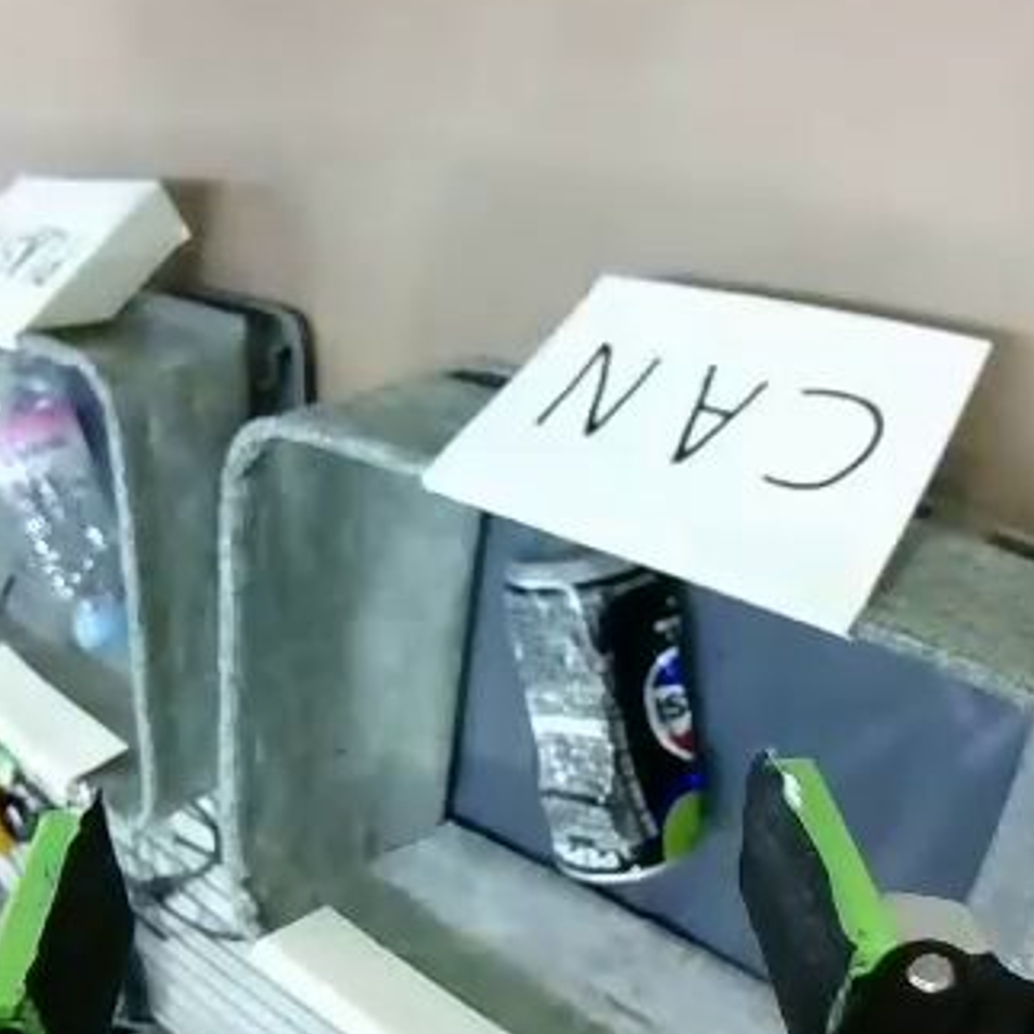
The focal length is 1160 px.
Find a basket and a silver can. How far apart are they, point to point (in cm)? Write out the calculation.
Basket: pixel (321, 584), depth: about 42.8 cm
Silver can: pixel (593, 693), depth: about 36.9 cm
Difference across the image: about 9.7 cm
Depth difference = 42.8 - 36.9 = 5.9 cm
Straight-line distance = sqrt(difference across the image^2 + depth difference^2) = sqrt(9.7^2 + 5.9^2) = 11.4 cm
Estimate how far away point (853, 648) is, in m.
0.344
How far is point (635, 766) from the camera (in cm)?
37.2
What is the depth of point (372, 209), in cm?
43.5
